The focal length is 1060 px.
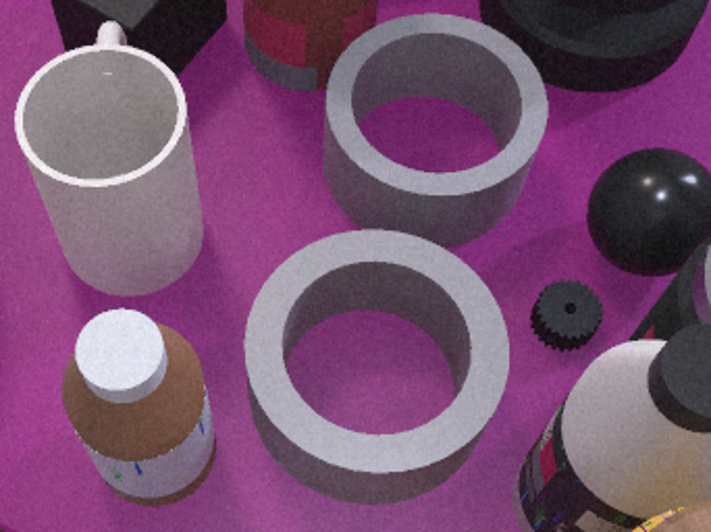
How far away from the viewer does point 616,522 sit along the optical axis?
0.372 metres

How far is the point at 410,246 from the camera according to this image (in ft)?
1.478

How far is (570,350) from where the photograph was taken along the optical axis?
1.586 feet

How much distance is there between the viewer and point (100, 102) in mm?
459
